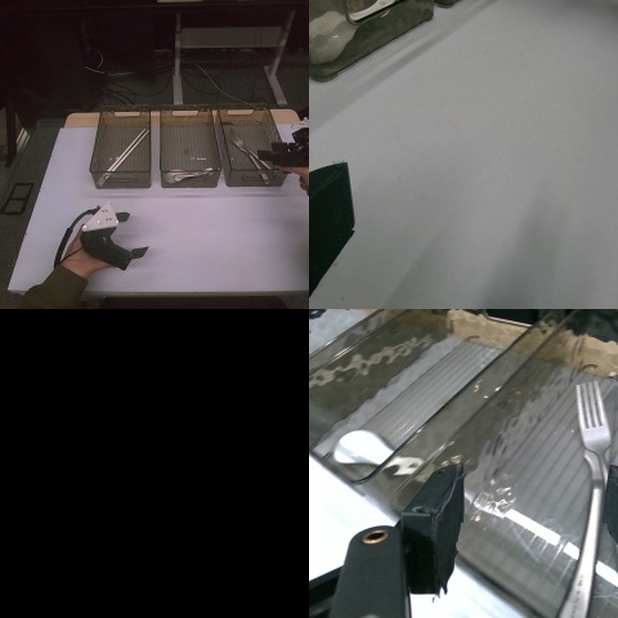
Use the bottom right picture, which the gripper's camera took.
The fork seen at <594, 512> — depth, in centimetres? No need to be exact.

20 centimetres

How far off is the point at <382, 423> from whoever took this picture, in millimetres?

327 millimetres

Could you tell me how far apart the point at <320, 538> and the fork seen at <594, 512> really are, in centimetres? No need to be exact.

23 centimetres

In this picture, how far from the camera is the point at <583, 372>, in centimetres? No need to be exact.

29 centimetres

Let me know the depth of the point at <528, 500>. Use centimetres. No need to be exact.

22 centimetres

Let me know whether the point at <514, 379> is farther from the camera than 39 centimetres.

Nope

